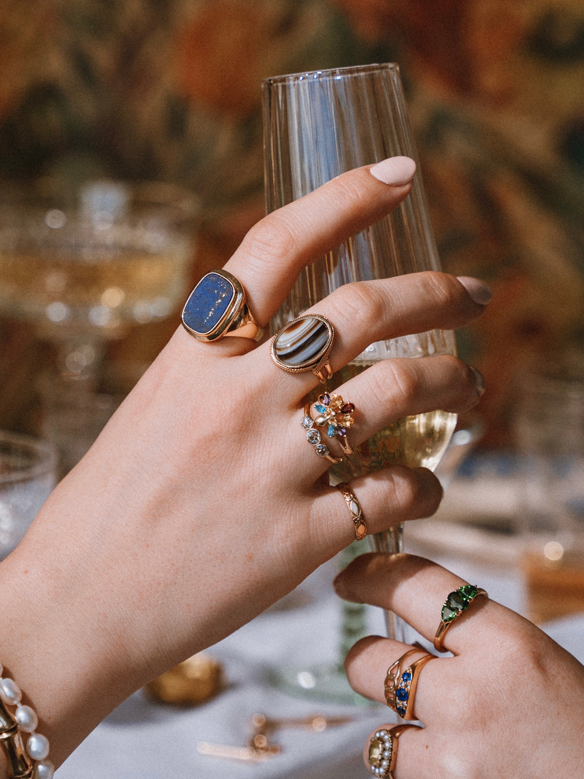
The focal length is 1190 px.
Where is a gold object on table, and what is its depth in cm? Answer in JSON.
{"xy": [188, 682], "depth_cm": 43.9}
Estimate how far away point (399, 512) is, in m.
0.32
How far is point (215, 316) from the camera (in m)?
0.31
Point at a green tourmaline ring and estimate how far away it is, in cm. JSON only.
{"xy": [455, 610], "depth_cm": 32.8}
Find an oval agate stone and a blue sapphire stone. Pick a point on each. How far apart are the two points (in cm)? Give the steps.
Oval agate stone: at (302, 342), depth: about 30.0 cm
Blue sapphire stone: at (208, 303), depth: about 31.1 cm
Offset across the image: about 2.7 cm
Depth offset = 31.1 - 30.0 = 1.1 cm
Distance = sqrt(offset across the image^2 + depth offset^2) = sqrt(2.7^2 + 1.1^2) = 2.9 cm
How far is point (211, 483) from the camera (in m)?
0.31
